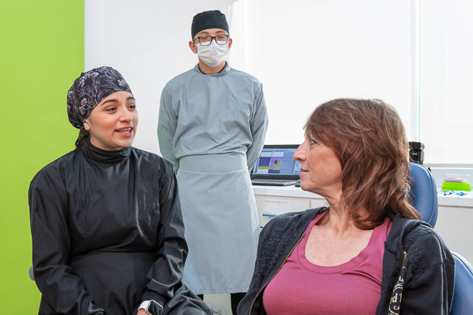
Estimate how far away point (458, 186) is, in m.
2.269
